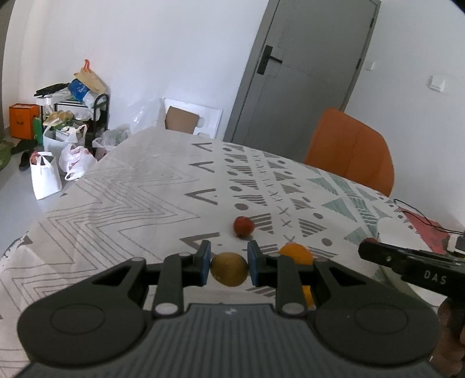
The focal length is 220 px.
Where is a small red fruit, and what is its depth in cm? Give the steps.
Pixel: (243, 226)
Opposite edges: (238, 237), (248, 217)
Apparent size = √((248 − 238)² + (237 − 217)²) = 22 px
Physical size ≈ 2.5 cm
Distance from the camera = focal length × physical size ÷ apparent size = 220 × 2.5 ÷ 22 = 25.0 cm
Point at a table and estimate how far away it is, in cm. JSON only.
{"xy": [122, 198], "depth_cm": 23.1}
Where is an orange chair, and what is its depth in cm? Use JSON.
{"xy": [350, 151], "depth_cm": 75.3}
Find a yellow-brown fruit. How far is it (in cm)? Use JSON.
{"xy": [229, 269], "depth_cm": 12.5}
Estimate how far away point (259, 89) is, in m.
1.44
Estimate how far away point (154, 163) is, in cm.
31.6
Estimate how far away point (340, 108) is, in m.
1.51
